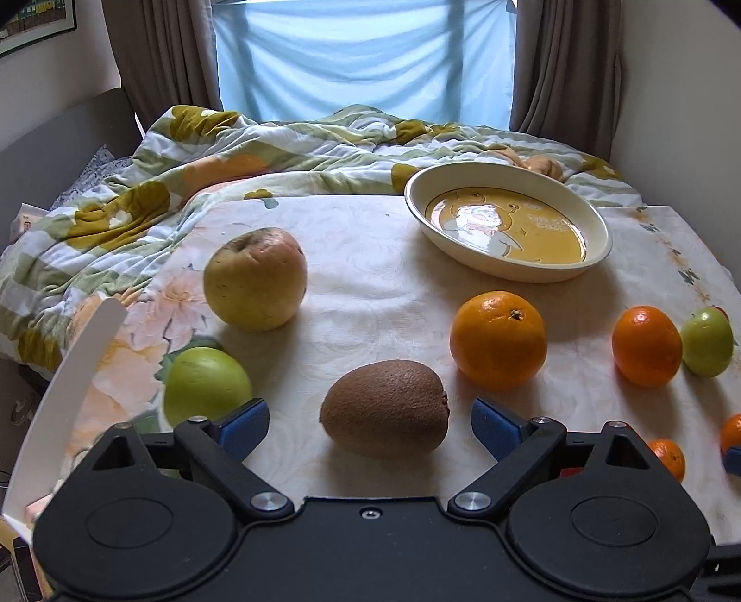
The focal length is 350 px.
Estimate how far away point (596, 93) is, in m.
0.917
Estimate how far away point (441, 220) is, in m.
0.302
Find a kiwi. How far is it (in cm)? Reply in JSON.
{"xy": [387, 410], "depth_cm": 14.8}
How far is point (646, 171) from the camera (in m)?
0.823
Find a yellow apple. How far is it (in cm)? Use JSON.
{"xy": [255, 277], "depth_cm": 18.9}
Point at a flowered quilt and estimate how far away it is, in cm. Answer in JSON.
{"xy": [111, 237], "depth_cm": 66.7}
